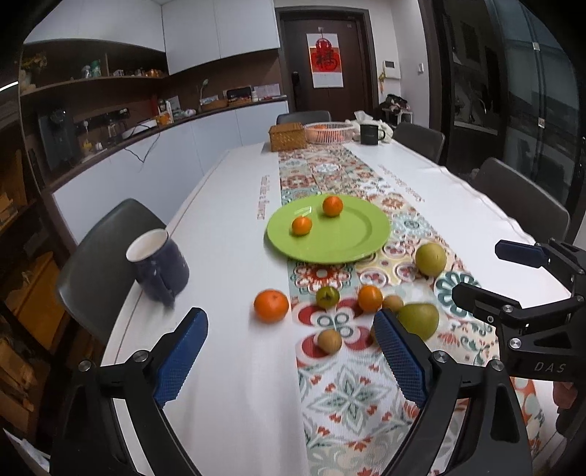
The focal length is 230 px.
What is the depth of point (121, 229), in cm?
41.7
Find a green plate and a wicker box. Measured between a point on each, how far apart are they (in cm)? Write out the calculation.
Green plate: pixel (348, 237), depth ≈ 37.5 cm
Wicker box: pixel (285, 136), depth ≈ 88.1 cm
Difference across the image ≈ 47.7 cm
Depth difference = 88.1 - 37.5 = 50.6 cm
Straight-line distance = sqrt(difference across the image^2 + depth difference^2) = sqrt(47.7^2 + 50.6^2) = 69.5 cm
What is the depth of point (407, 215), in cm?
41.8
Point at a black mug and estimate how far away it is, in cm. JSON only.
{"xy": [161, 270], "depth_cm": 28.2}
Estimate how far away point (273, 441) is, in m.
0.154
